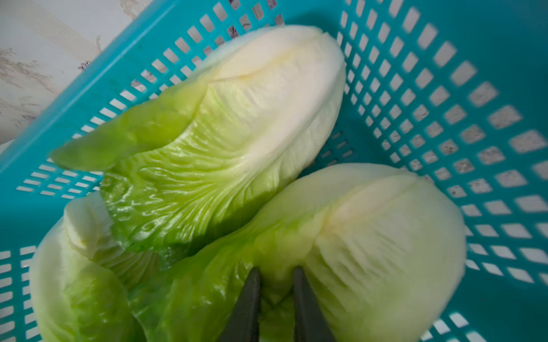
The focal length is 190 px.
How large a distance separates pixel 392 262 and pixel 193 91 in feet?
0.406

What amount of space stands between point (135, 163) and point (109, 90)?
70mm

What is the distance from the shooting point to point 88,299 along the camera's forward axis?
4.99 inches

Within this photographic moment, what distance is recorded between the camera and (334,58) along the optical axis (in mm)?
112

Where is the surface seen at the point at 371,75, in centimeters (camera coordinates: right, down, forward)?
(6.0, -5.5, 12.1)

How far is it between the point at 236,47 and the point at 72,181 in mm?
196

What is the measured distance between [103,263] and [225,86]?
154 mm

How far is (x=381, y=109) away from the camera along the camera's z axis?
12.7 cm

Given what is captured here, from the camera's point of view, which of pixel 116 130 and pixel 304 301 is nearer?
pixel 304 301

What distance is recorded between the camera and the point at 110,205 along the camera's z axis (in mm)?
108

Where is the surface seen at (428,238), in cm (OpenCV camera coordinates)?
(7.1, 3.0, 8.9)

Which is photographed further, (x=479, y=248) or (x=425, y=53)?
(x=479, y=248)

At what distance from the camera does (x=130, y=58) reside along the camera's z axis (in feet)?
0.417

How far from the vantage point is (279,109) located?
0.108 m

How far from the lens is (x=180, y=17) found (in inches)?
4.70

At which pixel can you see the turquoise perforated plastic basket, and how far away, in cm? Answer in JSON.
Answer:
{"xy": [489, 118], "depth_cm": 7.5}

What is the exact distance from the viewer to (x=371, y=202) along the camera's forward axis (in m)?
0.092

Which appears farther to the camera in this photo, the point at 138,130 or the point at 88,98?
the point at 88,98
